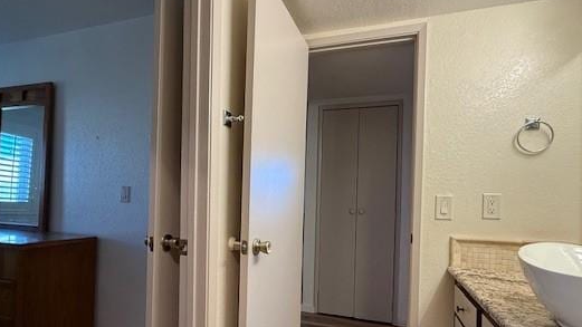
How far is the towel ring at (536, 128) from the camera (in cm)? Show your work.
Edge pixels: (513, 136), (554, 136)
Real span ≈ 19.9 cm
Span in pixels = 554 - 513 = 41 px
Focal length ≈ 280 px
Distance = focal length × real span / span in pixels = 280 × 19.9 / 41 = 135.9 cm
